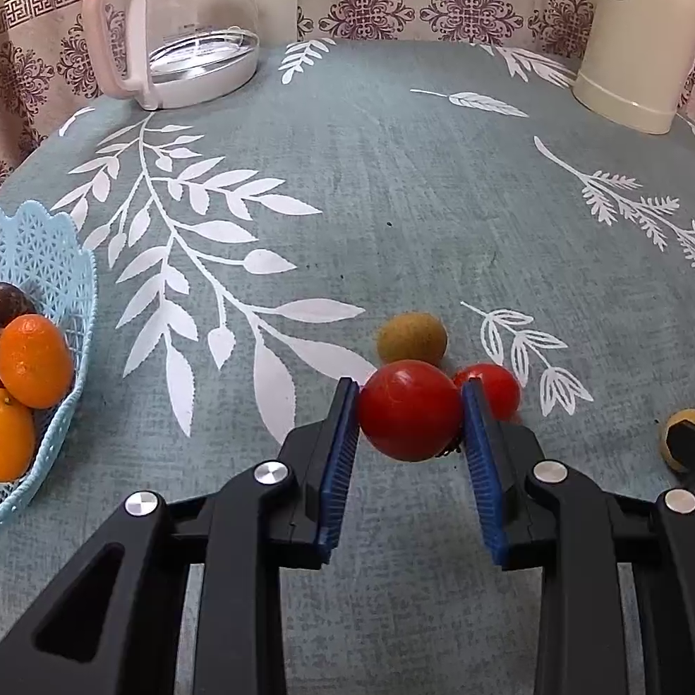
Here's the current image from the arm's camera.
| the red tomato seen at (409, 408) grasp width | 2.8 centimetres. |
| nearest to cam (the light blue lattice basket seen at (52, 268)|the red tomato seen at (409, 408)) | The red tomato. |
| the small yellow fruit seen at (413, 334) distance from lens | 17.6 centimetres. |
